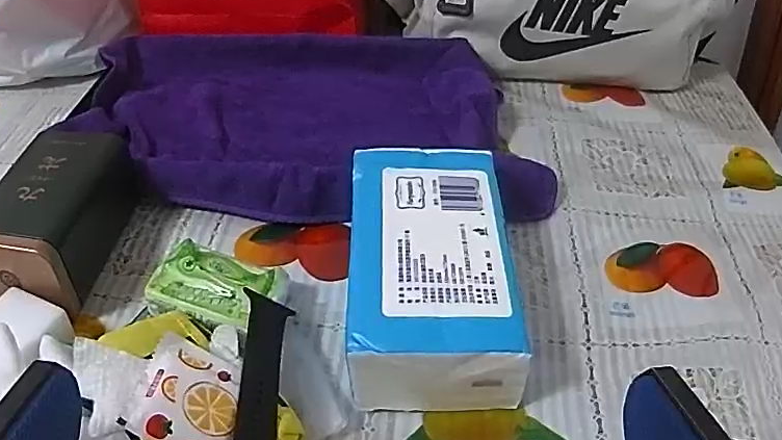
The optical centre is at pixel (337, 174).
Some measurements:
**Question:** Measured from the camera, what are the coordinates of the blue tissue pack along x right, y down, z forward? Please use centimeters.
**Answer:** (3.9, 6.1, 30.4)

